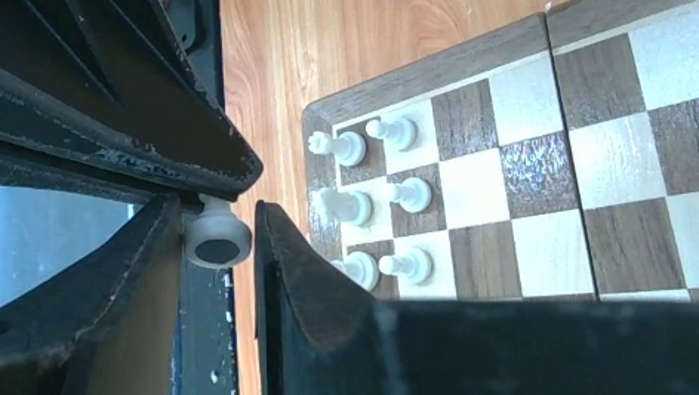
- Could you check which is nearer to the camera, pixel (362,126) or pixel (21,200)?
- Pixel (362,126).
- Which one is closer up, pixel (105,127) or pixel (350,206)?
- Pixel (105,127).
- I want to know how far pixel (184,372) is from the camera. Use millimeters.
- 457 millimetres.
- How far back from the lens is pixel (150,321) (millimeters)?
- 114 millimetres.
